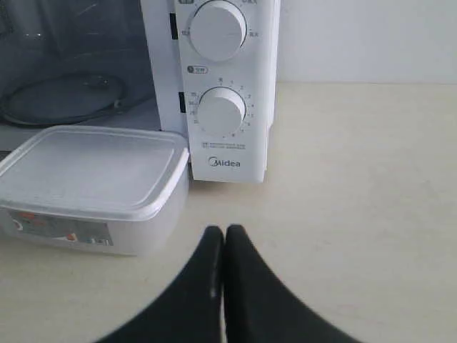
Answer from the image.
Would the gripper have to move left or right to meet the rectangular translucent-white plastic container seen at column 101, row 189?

Left.

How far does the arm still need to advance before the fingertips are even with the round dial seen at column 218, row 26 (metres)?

0.203m.

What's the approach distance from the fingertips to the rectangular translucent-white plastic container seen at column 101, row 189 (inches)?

7.8in.

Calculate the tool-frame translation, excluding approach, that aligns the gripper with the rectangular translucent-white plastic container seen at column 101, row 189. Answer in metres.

0.115m to the left / 0.072m down.

